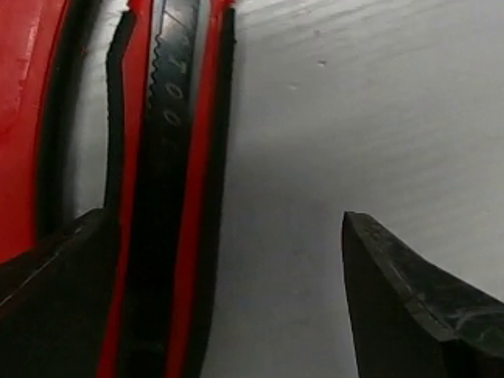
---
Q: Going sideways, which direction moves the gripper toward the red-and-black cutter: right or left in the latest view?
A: left
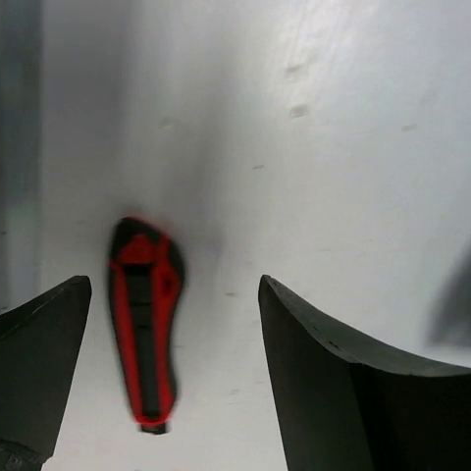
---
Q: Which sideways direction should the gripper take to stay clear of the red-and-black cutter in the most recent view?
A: right
